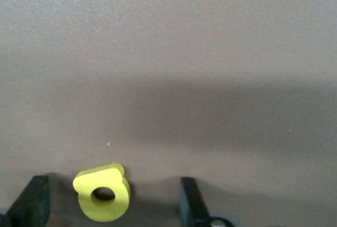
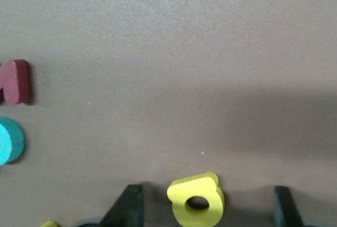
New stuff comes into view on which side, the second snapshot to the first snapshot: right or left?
right
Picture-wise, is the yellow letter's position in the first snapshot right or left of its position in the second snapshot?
left
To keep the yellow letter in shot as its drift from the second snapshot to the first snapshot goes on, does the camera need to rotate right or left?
left
